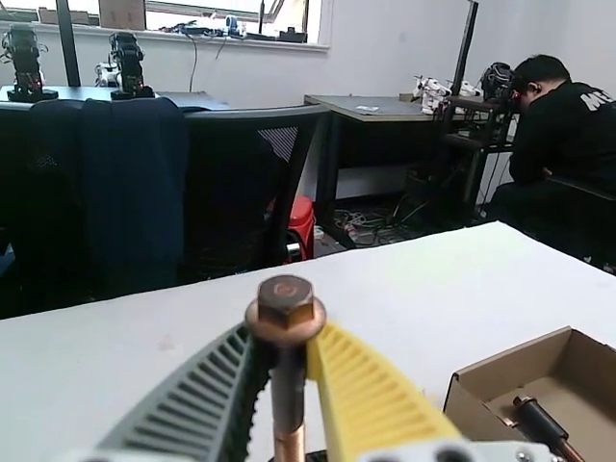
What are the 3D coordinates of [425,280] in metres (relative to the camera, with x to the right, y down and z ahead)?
(0.154, 0.063, 0.573)

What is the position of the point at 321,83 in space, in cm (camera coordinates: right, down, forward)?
(7.8, -91.6, 266.3)

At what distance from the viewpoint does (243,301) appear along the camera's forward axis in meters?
0.51

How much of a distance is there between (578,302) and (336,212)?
2406 millimetres

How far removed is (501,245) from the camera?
2.262ft

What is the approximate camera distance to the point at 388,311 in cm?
50.3

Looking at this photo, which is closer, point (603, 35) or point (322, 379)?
point (322, 379)

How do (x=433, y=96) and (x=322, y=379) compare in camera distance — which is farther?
(x=433, y=96)

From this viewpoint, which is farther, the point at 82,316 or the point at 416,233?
the point at 416,233

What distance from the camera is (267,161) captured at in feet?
2.41

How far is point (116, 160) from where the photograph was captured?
51.6 cm

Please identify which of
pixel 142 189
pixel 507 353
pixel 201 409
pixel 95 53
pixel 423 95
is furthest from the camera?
pixel 423 95

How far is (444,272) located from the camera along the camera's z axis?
0.60m

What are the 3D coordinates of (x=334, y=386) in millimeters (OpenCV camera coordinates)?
(5, 33, 93)

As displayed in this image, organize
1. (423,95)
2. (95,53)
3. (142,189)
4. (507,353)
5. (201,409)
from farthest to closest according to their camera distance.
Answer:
1. (423,95)
2. (95,53)
3. (142,189)
4. (507,353)
5. (201,409)

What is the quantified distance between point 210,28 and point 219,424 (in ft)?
8.45

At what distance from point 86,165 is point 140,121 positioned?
81 millimetres

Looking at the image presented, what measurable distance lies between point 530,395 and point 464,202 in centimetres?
229.4

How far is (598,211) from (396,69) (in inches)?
65.79

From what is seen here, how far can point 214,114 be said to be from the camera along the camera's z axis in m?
0.60

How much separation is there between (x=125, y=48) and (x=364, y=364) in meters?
1.28

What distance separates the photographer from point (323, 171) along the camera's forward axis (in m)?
2.58

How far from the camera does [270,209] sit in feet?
2.76
